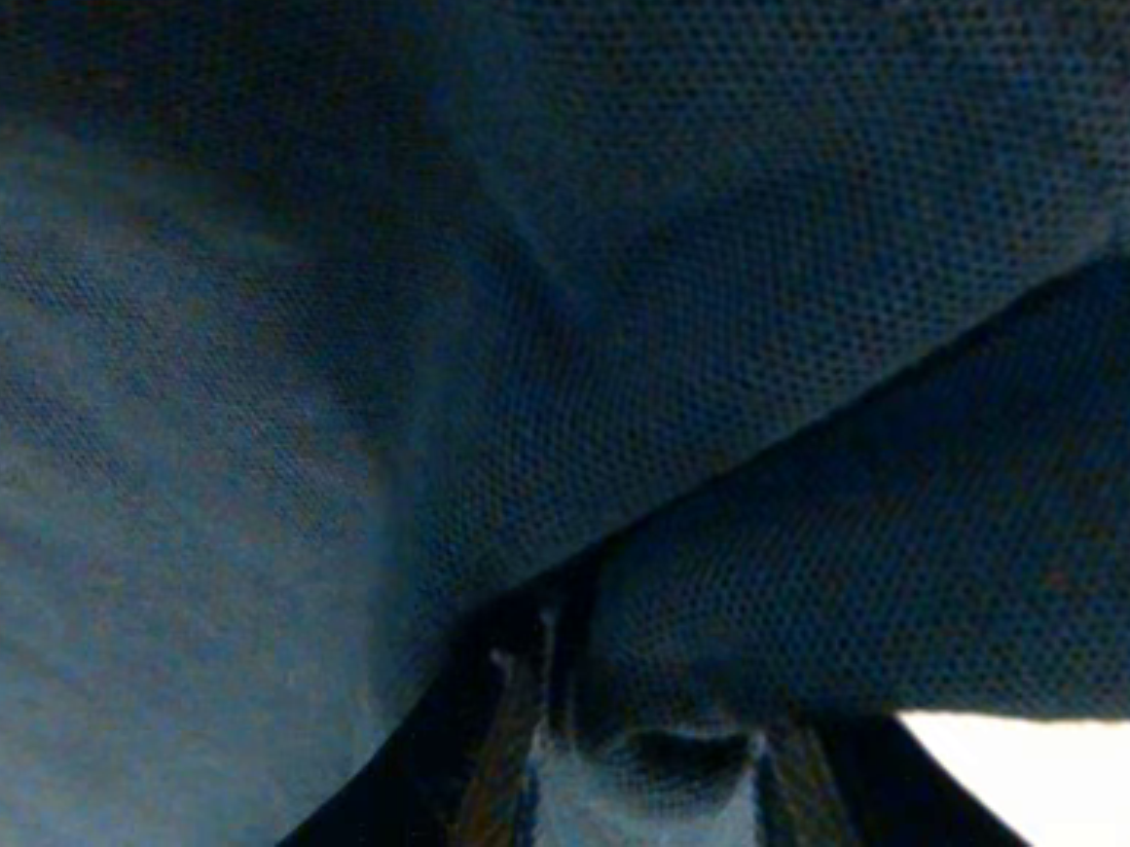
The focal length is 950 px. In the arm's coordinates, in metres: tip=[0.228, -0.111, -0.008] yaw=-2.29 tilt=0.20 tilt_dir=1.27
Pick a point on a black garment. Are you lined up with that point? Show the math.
Black garment: at (419, 191)
Going straight down, the gripper lands at: (637, 664)
Gap right in the picture ≈ -0.019 m
Gap up in the picture ≈ 0.047 m
Picture right, in the arm's axes = (cos(yaw), sin(yaw)) = (cos(-2.29), sin(-2.29)) = (-0.659, -0.752)
Picture up, in the arm's axes = (-sin(yaw), cos(yaw)) = (0.752, -0.659)
Move = gap right · picture right + gap up · picture up = -0.019 · (-0.659, -0.752) + 0.047 · (0.752, -0.659) = (0.048, -0.017) m
New position = tip + move = (0.228, -0.111) + (0.048, -0.017) = (0.276, -0.128) m
Length of the move = √(0.048² + (-0.017)²) = 0.051 m
Lined up (within 0.02 m)? 0.051 ≥ 0.02, so no
